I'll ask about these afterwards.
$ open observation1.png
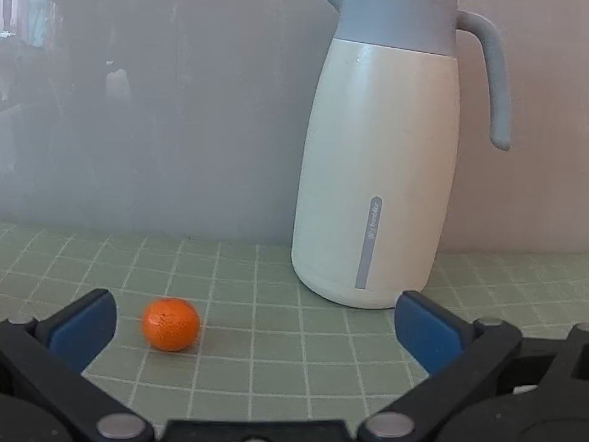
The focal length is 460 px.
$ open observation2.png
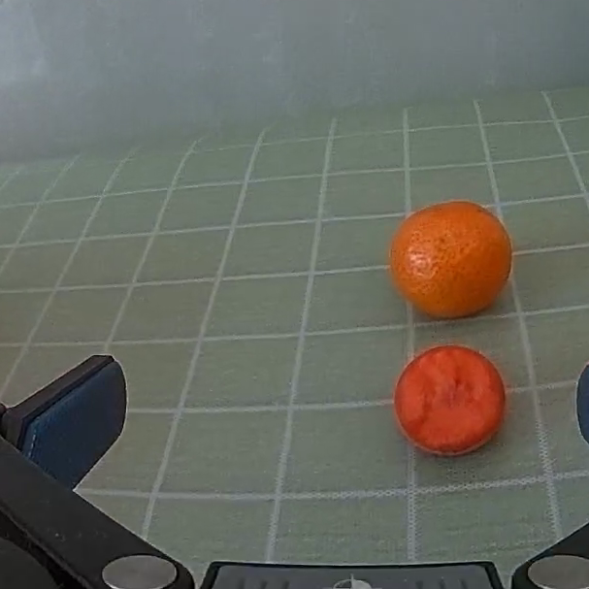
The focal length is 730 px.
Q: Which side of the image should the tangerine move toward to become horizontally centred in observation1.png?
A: right
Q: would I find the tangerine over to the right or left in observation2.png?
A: right
